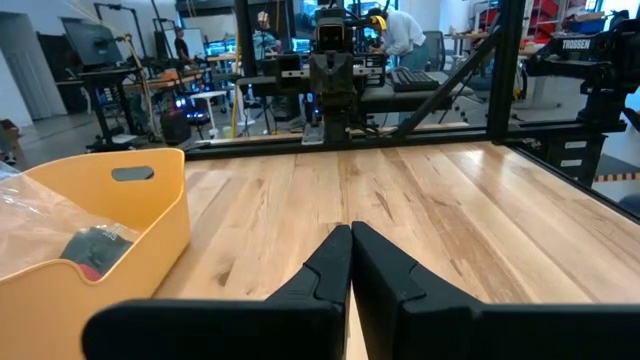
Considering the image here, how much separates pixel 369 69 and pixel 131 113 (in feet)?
14.958

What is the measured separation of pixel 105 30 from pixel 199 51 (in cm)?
113.4

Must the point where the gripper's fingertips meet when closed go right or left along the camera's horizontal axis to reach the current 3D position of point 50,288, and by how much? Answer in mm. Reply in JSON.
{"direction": "left", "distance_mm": 195}

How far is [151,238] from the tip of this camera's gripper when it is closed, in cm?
30.1

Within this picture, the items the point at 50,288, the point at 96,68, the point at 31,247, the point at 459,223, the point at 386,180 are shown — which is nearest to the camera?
the point at 50,288

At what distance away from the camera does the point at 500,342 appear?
0.035 metres

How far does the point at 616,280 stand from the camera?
322mm

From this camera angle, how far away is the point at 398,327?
65 mm

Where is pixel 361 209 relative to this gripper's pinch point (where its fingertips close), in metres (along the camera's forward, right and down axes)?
(0.390, 0.050, 0.021)

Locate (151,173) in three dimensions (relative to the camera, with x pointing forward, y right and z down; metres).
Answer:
(0.453, -0.240, -0.014)

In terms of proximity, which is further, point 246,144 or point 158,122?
point 158,122

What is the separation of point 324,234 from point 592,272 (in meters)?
0.301

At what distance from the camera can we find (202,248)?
0.440 metres

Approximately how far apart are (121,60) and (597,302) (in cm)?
482.3

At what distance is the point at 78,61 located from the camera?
3526mm

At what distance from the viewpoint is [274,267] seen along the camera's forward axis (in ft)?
1.280

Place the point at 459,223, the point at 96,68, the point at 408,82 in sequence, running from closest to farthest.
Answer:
the point at 459,223 < the point at 408,82 < the point at 96,68

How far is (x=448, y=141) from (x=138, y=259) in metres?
0.673

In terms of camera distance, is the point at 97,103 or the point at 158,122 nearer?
the point at 97,103

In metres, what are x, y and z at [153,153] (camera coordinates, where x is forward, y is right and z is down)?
(0.437, -0.229, -0.040)

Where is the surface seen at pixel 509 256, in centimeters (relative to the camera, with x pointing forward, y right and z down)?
(37.0, 21.5, 8.4)

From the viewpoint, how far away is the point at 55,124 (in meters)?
5.113

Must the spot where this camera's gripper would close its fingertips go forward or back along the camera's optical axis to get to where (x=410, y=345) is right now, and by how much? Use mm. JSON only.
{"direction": "back", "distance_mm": 51}

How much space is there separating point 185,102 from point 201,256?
14.046 feet

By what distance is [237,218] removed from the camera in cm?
50.9

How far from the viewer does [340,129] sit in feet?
2.475

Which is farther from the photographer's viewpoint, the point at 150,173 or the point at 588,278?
the point at 150,173
